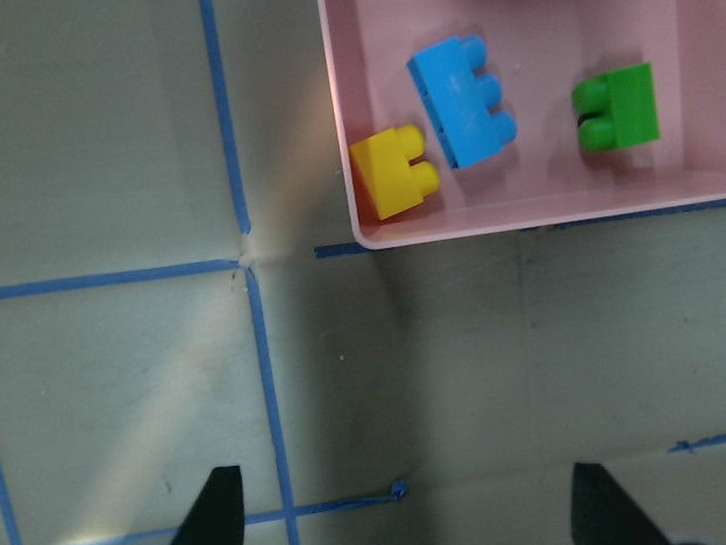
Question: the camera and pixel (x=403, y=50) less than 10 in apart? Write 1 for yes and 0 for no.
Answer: 0

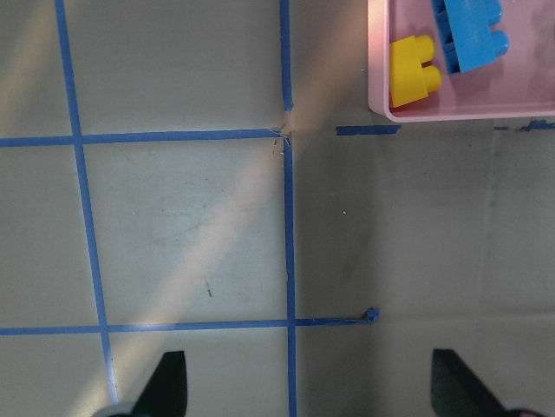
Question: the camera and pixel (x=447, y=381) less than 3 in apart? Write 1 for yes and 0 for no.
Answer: 0

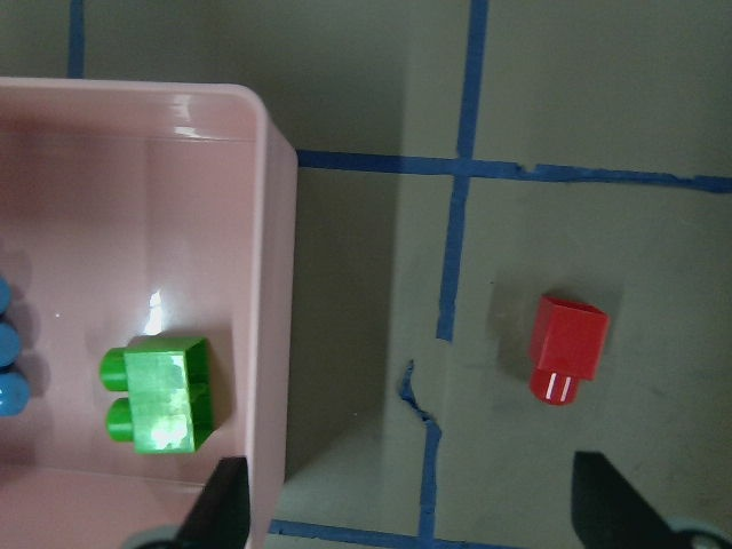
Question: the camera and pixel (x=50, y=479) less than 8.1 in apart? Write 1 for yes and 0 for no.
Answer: 0

